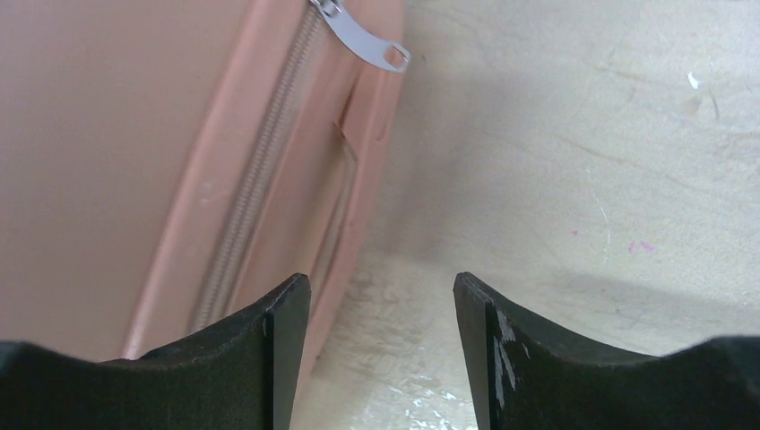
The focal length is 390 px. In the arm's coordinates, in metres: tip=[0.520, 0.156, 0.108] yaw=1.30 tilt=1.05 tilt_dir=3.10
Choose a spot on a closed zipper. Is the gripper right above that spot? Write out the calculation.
Closed zipper: at (259, 170)
Spot straight below the gripper: (439, 292)
Error right in the picture: about -0.033 m
Error up in the picture: about 0.041 m
Picture right, in the arm's axes = (cos(yaw), sin(yaw)) = (cos(1.30), sin(1.30)) = (0.267, 0.964)
Picture up, in the arm's axes = (-sin(yaw), cos(yaw)) = (-0.964, 0.267)
Move = error right * picture right + error up * picture up = -0.033 * (0.267, 0.964) + 0.041 * (-0.964, 0.267) = (-0.048, -0.021) m
Goal = tip + move = (0.520, 0.156) + (-0.048, -0.021) = (0.472, 0.135) m
Length of the move = sqrt((-0.048)^2 + (-0.021)^2) = 0.052 m
Lined up (within 0.02 m)? 0.052 >= 0.02, so no
